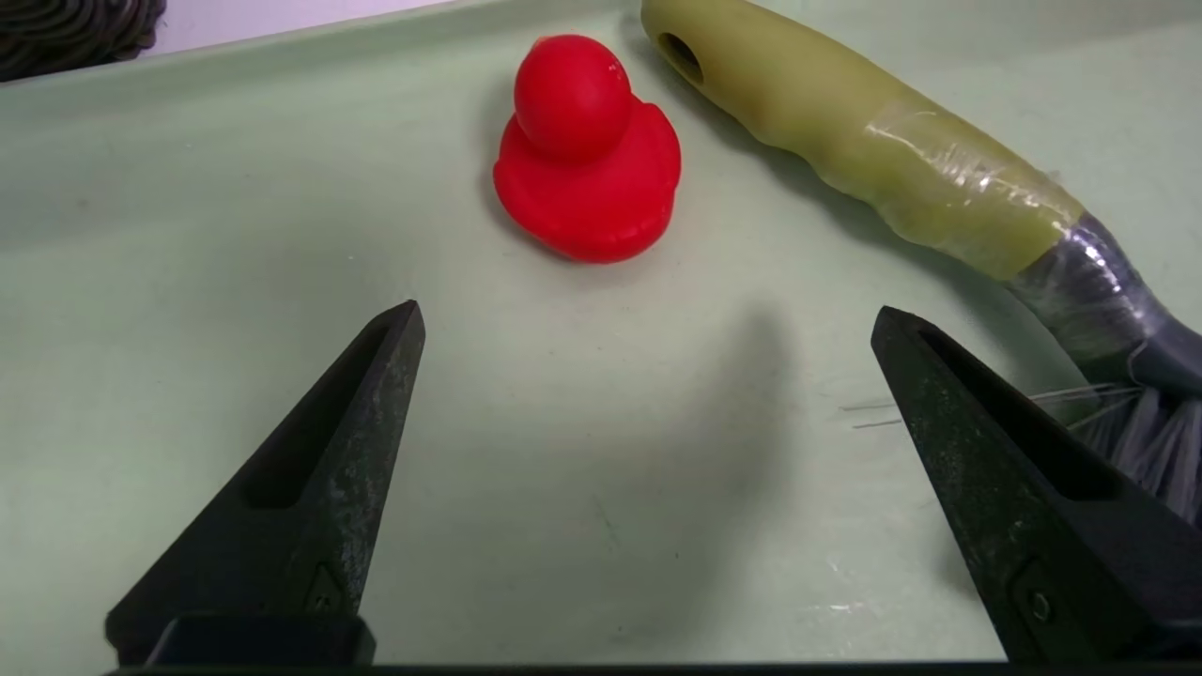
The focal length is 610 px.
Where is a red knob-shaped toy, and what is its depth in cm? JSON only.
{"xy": [586, 172], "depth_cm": 14.2}
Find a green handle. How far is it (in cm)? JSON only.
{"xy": [962, 198], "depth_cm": 13.9}
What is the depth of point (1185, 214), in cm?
16.8
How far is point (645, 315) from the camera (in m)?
0.16
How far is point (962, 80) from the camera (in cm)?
17.6
